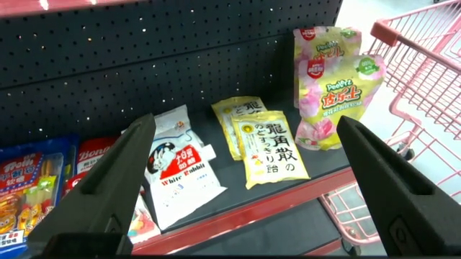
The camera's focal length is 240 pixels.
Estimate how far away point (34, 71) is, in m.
0.421
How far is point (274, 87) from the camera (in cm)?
65.1
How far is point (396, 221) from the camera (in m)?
0.083
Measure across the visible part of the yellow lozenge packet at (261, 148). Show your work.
Physical size ≈ 12.0 cm
Edges: (242, 153), (294, 142)
Apparent size = √((294 − 242)² + (153 − 142)²) = 53 px
